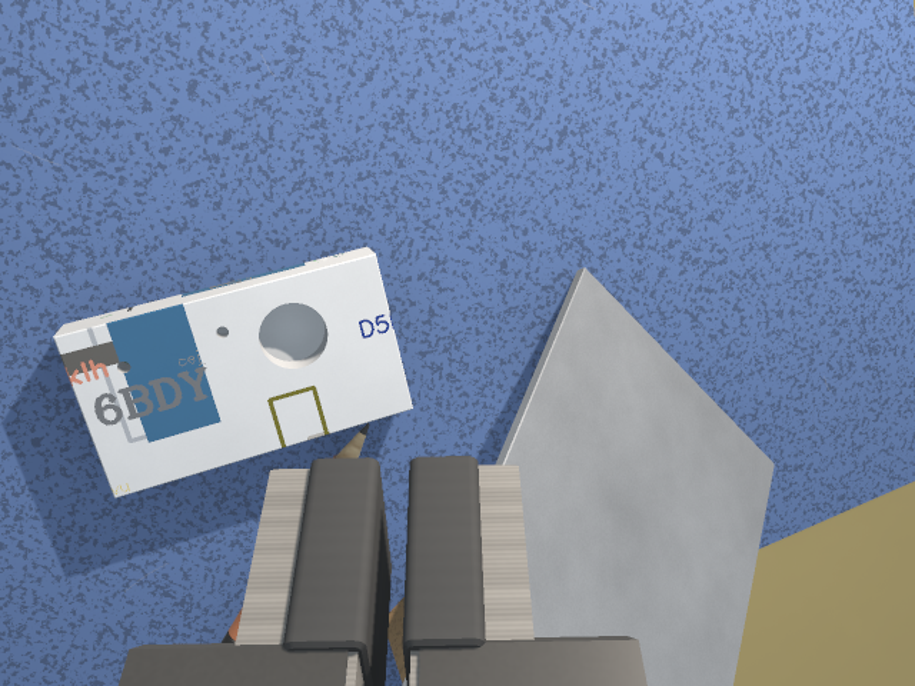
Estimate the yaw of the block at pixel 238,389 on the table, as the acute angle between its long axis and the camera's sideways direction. approximately 12°
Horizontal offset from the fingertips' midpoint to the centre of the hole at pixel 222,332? approximately 3.5 cm
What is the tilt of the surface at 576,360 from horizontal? approximately 37°
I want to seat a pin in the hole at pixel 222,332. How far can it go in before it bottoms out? approximately 0.7 cm
